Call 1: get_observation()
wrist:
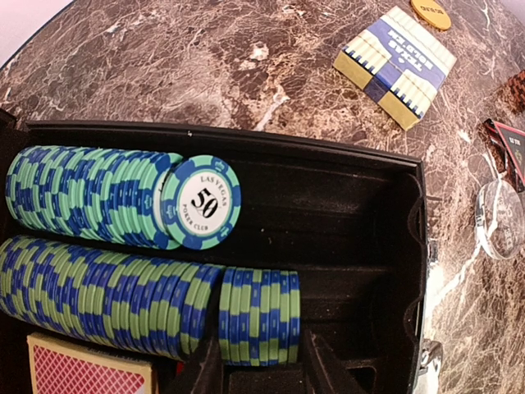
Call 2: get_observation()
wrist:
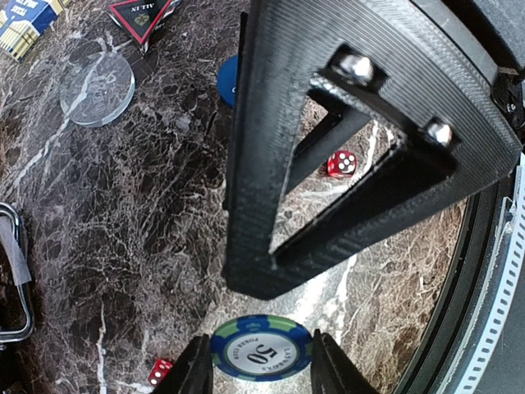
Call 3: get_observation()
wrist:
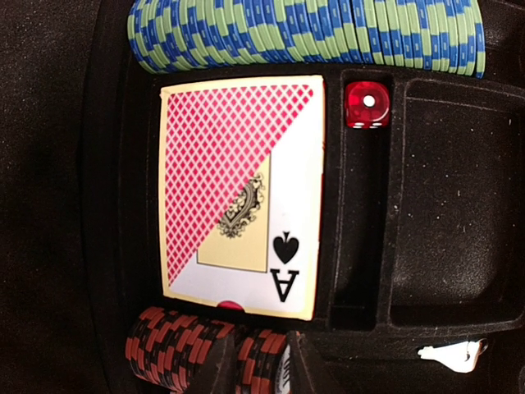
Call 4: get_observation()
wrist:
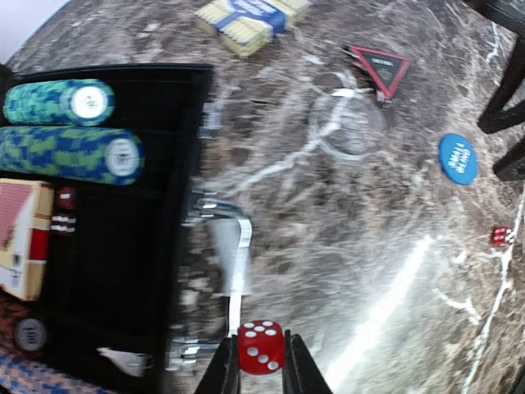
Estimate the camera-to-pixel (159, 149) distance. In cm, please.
19
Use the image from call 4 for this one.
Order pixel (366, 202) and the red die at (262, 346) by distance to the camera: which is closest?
red die at (262, 346)
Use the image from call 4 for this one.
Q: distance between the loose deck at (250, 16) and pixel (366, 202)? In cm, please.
19
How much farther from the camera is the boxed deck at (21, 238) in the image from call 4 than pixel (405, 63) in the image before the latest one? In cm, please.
8
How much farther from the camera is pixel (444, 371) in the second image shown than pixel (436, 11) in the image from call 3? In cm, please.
13
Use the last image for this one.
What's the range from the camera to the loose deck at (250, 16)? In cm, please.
22
